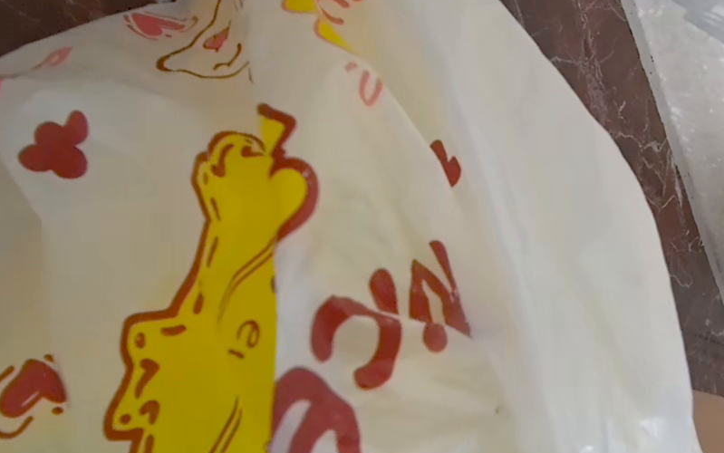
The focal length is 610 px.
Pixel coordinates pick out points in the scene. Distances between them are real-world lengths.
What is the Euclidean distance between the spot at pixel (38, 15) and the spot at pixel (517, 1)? around 0.232 m
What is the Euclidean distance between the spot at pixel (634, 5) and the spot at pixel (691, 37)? around 0.051 m
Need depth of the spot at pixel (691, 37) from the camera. around 0.436 m
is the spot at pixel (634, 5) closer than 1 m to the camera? yes
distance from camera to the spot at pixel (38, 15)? around 0.238 m
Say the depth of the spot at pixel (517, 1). around 0.354 m
